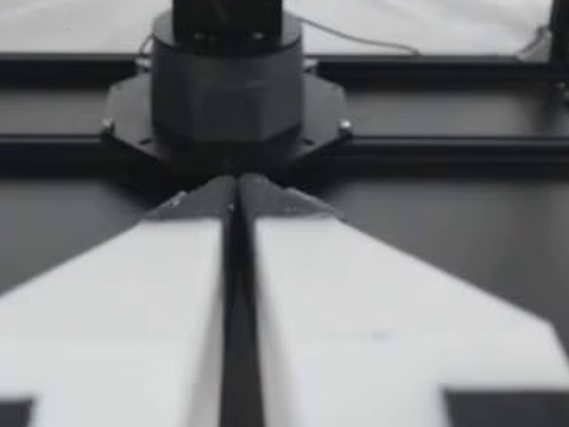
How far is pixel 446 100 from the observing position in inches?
34.83

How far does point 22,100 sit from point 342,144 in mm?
292

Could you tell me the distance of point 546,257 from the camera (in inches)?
26.77

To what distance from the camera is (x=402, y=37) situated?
98.9 centimetres

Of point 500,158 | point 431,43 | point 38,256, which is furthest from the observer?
point 431,43

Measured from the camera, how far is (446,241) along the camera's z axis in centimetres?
69.3

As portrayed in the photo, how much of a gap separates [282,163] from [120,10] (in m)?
0.370

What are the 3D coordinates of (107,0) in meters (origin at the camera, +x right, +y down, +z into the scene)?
(-0.180, -0.218, 1.014)

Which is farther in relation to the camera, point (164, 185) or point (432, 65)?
point (432, 65)

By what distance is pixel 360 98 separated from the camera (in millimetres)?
886

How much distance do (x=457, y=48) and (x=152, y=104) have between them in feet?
1.132

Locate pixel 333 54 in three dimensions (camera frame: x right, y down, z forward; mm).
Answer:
(46, -149, 934)

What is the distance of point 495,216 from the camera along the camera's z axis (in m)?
0.722

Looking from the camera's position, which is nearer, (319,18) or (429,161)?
(429,161)

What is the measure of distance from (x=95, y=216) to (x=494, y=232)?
27.9cm

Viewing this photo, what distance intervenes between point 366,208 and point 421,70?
0.242 meters

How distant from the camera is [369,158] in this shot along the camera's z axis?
78.7 cm

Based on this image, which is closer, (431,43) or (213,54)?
(213,54)

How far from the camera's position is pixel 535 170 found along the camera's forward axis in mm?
779

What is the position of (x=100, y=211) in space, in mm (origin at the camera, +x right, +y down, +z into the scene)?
(-132, -1, 717)

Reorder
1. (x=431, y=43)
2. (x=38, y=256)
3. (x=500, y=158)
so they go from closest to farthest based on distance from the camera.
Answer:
(x=38, y=256) < (x=500, y=158) < (x=431, y=43)

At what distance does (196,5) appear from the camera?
2.254ft

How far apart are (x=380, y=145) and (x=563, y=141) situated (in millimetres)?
144
